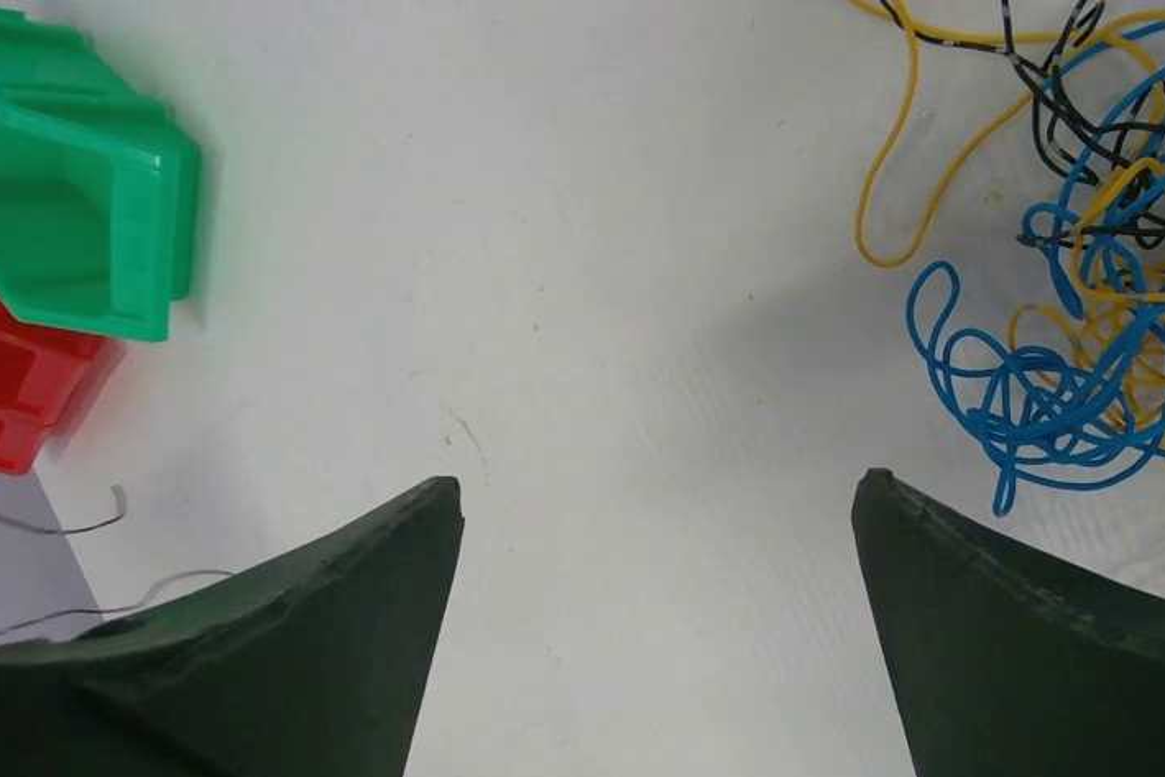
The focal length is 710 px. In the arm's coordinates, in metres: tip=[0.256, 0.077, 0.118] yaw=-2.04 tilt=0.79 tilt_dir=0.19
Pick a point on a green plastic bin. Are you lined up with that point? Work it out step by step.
Green plastic bin: at (122, 151)
Spot straight below the gripper: (829, 378)
Error right in the picture ≈ -0.350 m
Error up in the picture ≈ 0.083 m
Picture right, in the arm's axes = (cos(yaw), sin(yaw)) = (cos(-2.04), sin(-2.04)) = (-0.452, -0.892)
Picture up, in the arm's axes = (-sin(yaw), cos(yaw)) = (0.892, -0.452)
Move = error right × picture right + error up × picture up = -0.350 × (-0.452, -0.892) + 0.083 × (0.892, -0.452) = (0.232, 0.275) m
Target = tip + move = (0.256, 0.077) + (0.232, 0.275) = (0.488, 0.352) m
Distance to move = √(0.232² + 0.275²) = 0.360 m
Lined up (within 0.02 m)? 0.360 ≥ 0.02, so no
